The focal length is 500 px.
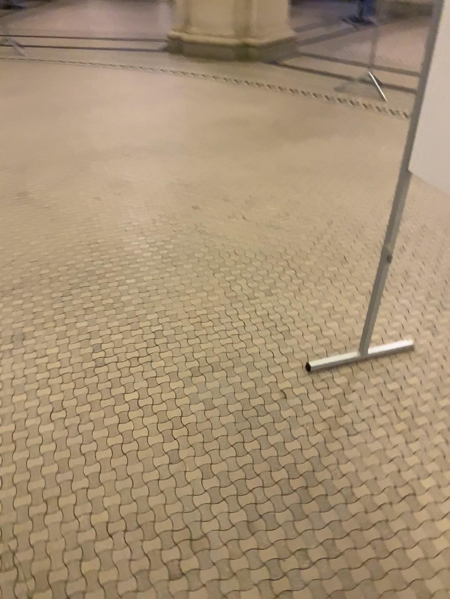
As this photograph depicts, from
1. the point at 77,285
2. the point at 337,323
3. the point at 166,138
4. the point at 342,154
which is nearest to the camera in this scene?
the point at 337,323

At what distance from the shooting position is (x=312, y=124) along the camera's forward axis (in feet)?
12.8

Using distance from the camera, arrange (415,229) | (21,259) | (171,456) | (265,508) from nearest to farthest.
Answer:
(265,508), (171,456), (21,259), (415,229)

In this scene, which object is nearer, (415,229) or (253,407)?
(253,407)

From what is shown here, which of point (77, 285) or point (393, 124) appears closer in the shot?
point (77, 285)

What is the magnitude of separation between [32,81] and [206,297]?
13.0 ft

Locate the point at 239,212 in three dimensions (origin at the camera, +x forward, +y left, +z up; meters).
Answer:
(2.72, -0.08, 0.44)

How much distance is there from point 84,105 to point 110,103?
0.22 m

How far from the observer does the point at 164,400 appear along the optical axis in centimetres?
167

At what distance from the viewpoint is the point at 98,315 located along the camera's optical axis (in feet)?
6.63

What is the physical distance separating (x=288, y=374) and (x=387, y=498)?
53 cm

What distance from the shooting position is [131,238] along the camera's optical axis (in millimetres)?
2510

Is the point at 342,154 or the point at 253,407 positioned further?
the point at 342,154

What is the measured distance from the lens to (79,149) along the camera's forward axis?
348 centimetres

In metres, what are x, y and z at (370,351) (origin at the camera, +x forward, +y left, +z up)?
(1.81, -0.53, -0.21)

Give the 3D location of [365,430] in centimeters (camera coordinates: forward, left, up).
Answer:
(156, -44, -43)

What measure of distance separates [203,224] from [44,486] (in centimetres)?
156

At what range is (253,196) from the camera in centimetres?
287

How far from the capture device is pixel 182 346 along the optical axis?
6.16 ft

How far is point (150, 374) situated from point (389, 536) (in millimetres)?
904

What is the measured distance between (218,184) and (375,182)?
0.96 meters

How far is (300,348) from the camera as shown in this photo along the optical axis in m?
1.86

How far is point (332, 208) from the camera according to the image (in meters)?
2.76
